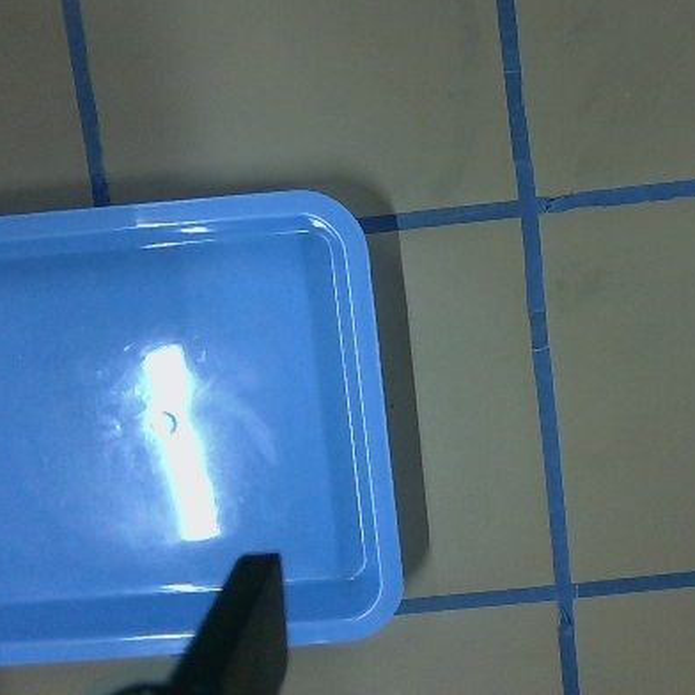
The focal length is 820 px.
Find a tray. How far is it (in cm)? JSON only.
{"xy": [139, 385], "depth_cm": 49.3}
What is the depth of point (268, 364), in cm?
49.1
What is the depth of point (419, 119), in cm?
47.0
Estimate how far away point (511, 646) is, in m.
0.515
